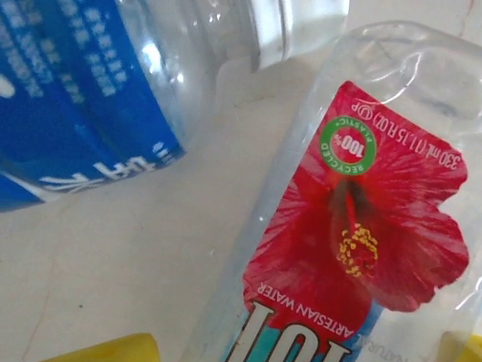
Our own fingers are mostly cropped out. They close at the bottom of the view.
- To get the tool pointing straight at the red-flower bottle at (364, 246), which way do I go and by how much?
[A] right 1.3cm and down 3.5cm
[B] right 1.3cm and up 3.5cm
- [B]
